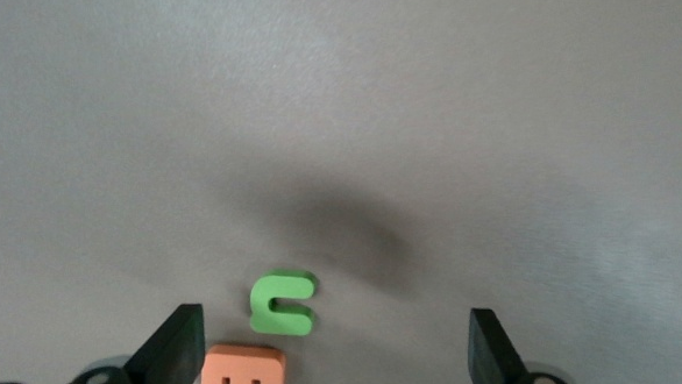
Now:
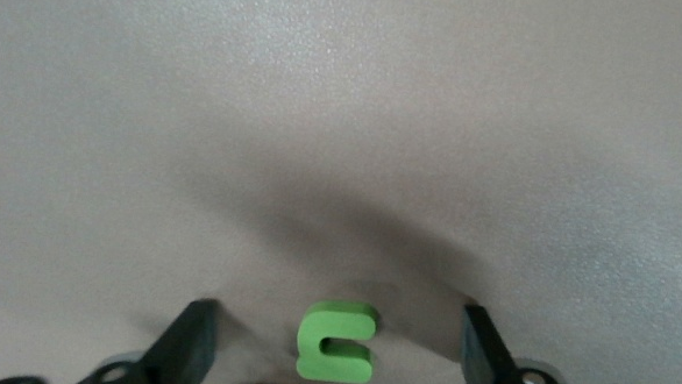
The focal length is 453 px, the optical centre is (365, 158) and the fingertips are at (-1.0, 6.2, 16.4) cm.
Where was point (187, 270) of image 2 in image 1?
[161, 246]
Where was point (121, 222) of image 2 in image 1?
[106, 208]
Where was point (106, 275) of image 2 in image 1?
[93, 251]
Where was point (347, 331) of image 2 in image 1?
[290, 291]
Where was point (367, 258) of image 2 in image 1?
[307, 233]
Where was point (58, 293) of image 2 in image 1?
[53, 267]
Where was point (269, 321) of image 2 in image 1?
[228, 285]
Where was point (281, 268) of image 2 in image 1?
[239, 242]
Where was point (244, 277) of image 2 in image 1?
[209, 251]
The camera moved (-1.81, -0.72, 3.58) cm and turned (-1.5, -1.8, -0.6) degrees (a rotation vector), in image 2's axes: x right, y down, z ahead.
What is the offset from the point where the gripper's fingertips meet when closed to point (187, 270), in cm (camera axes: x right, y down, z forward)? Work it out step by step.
Same point in image 1: (161, 246)
Lens distortion: small
Corrected for the turn = (161, 246) rotated by (1.5, 1.8, 0.6) degrees = (178, 231)
Shift in y = 231 - 270 = -39 px
Pixels from centre = 231 - 158 = 73 px
Depth = (focal length * move down - pixels from centre * move ahead) / shift = (453 * (-0.72) - 73 * 3.58) / (-39) = (-326.16 - 261.34) / (-39) = -587.5 / (-39) = 15.1 cm
Right of the camera = (x - centre x) * depth / focal length = (187 - 365) * 15.1 / 453 = -5.9 cm
Down from the camera = (y - centre y) * depth / focal length = (270 - 158) * 15.1 / 453 = 3.7 cm
Offset = (right, down, depth) - fingertips = (-5.9, 3.7, 15.1) - (-1.0, 6.2, 16.4) = (-4.9, -2.5, -1.3) cm
Is that point where the fingertips would close? no
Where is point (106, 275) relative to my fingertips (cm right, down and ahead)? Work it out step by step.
Same point in image 1: (93, 251)
Lens distortion: small
Corrected for the turn = (93, 251) rotated by (1.5, 1.8, 0.6) degrees = (112, 234)
Shift in y = 234 - 275 = -41 px
Pixels from centre = 234 - 158 = 76 px
Depth = (focal length * move down - pixels from centre * move ahead) / shift = (453 * (-0.72) - 76 * 3.58) / (-41) = (-326.16 - 272.08) / (-41) = -598.24 / (-41) = 14.6 cm
Right of the camera ~ -8.5 cm
Down from the camera ~ 3.8 cm
Offset = (right, down, depth) - fingertips = (-8.5, 3.8, 14.6) - (-1.0, 6.2, 16.4) = (-7.5, -2.4, -1.8) cm
Is that point where the fingertips would close? no
